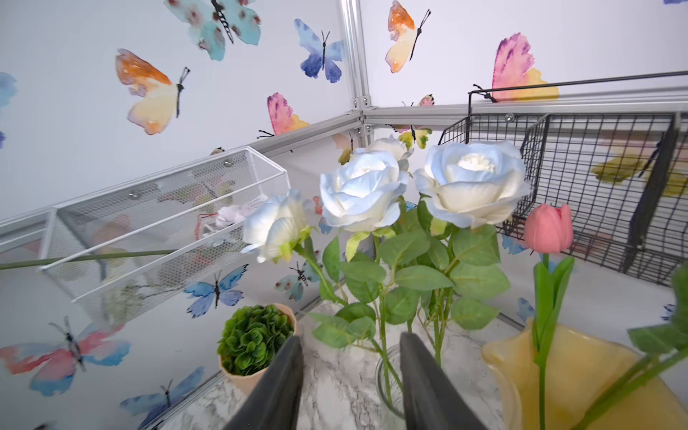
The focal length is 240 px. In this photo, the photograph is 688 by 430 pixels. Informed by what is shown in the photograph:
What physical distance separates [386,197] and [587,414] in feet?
0.959

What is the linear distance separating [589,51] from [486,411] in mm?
504

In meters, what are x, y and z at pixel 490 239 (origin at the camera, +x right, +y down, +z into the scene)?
(0.119, 0.020, 0.198)

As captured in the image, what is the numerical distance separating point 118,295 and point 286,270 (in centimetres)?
37.2

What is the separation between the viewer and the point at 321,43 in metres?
0.526

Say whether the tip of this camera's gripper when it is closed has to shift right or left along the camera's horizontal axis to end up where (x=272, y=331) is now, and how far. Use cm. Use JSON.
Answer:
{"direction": "left", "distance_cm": 13.3}

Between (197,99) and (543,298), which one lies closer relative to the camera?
(543,298)

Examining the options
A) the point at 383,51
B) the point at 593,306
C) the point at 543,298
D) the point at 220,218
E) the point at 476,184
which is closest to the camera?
the point at 476,184

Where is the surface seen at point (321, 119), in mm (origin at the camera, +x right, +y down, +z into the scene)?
(-57, -209, 573)

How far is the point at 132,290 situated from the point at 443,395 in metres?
0.352

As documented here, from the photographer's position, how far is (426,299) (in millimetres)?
237

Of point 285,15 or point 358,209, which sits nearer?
point 358,209

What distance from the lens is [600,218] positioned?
1.157 feet

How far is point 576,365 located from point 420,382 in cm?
28.6

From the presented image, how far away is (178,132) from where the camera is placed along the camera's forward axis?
41.8 centimetres

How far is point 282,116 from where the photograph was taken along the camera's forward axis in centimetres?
51.7

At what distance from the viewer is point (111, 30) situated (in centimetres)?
34.5

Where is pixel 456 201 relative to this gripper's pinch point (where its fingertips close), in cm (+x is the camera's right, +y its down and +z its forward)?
(8.1, -5.9, 8.1)

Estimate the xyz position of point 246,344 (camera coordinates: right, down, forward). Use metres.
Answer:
(-0.168, 0.207, 0.405)

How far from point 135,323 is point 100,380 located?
10.3 centimetres

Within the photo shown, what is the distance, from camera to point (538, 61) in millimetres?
343

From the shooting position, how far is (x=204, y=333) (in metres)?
0.534

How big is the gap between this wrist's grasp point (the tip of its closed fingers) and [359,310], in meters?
0.151

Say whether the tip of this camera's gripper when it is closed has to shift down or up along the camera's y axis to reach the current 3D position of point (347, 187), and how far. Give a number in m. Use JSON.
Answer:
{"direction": "up", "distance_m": 0.070}

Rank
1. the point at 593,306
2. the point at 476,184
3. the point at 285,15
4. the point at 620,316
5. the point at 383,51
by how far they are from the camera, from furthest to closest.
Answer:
1. the point at 383,51
2. the point at 285,15
3. the point at 593,306
4. the point at 620,316
5. the point at 476,184

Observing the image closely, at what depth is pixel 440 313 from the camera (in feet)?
0.786

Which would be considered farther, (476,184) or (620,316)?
(620,316)
